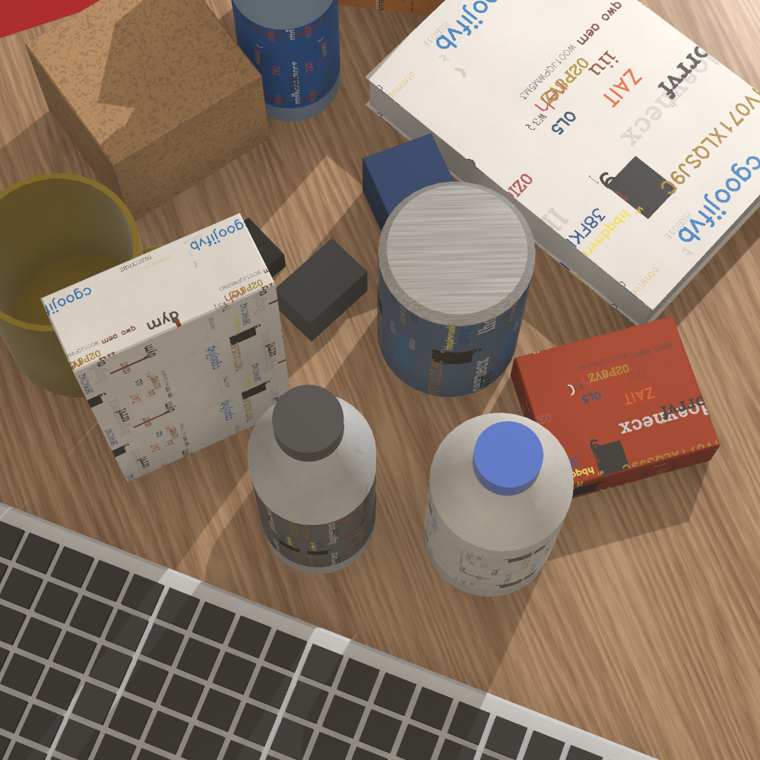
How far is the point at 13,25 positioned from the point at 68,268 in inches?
40.94

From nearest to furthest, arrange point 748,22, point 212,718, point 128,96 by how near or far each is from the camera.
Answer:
point 212,718 < point 128,96 < point 748,22

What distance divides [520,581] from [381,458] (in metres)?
0.099

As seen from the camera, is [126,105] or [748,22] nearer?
[126,105]

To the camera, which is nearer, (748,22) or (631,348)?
(631,348)

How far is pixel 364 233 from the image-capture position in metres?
0.908

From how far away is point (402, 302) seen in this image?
2.556ft

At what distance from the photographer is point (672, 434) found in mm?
841

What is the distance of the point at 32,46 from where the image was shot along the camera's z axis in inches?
34.03

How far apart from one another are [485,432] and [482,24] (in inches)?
11.33

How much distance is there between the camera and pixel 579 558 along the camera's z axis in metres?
0.848

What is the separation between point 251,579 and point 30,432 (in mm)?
140

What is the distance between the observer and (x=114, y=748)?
798 millimetres

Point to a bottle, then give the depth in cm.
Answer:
(315, 479), 72.2 cm

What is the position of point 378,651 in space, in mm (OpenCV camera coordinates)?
(-1, 133, 818)

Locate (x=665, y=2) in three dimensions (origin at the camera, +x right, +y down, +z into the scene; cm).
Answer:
(16.3, -21.5, 95.7)

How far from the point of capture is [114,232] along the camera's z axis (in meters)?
0.858

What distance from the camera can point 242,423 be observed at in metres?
0.859
